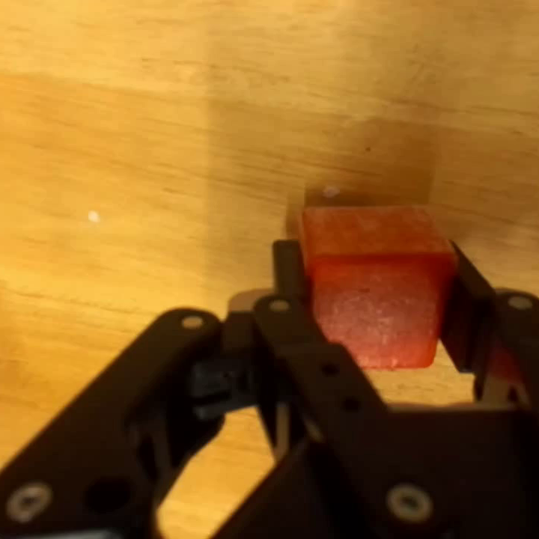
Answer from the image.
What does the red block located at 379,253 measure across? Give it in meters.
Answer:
0.03
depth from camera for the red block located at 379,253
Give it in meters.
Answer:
0.13
